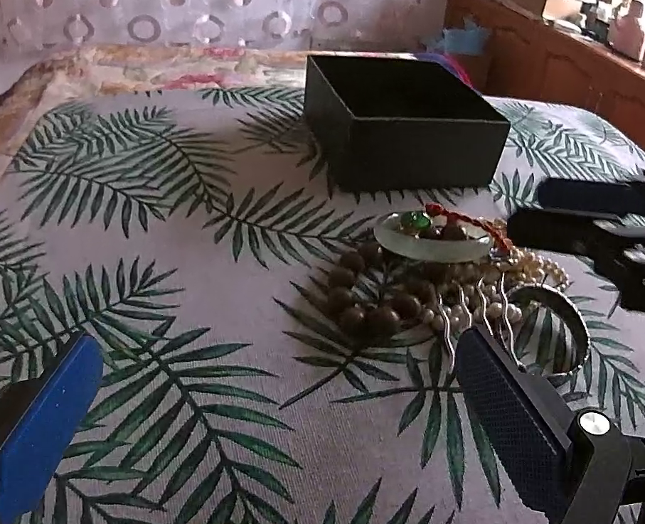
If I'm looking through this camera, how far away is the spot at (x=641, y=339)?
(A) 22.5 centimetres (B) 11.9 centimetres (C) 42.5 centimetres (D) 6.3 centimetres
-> (A)
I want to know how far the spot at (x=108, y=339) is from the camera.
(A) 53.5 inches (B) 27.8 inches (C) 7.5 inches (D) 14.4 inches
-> (C)
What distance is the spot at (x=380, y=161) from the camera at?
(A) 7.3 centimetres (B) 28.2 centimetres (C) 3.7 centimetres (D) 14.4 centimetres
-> (B)
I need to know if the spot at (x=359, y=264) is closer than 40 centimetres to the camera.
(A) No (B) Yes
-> (B)
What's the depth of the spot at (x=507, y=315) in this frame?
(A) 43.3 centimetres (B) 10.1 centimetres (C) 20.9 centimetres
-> (C)
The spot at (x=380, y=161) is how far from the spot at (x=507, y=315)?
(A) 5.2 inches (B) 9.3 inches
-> (A)
